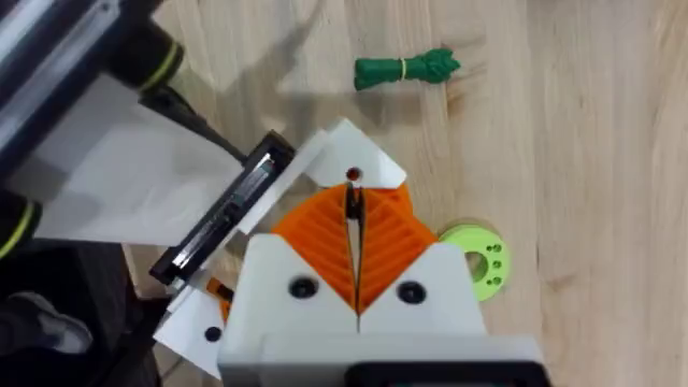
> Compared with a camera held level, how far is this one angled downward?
around 76 deg
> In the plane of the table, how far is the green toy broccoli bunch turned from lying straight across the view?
around 8 deg
